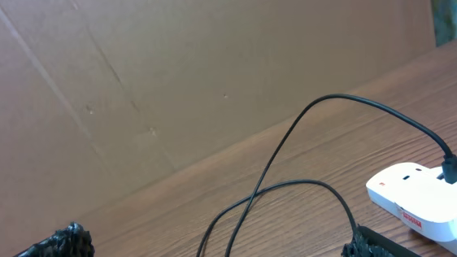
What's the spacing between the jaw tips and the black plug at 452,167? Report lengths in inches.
9.2 in

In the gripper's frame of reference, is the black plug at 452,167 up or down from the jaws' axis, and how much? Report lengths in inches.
down 1.6 in

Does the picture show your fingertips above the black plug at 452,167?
no

